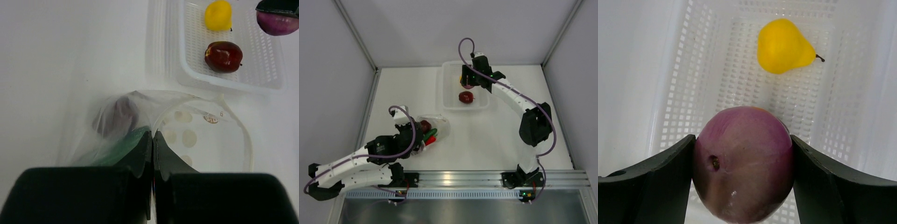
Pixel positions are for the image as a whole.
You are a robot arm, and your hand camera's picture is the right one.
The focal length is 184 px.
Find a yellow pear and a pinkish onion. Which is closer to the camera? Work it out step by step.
Yellow pear: at (782, 46), depth: about 24.3 cm
Pinkish onion: at (743, 163), depth: about 10.1 cm
Comparison: 10.1 < 24.3
Answer: pinkish onion
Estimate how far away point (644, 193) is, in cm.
7.2
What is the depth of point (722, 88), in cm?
32.8
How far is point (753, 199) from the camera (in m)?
0.10
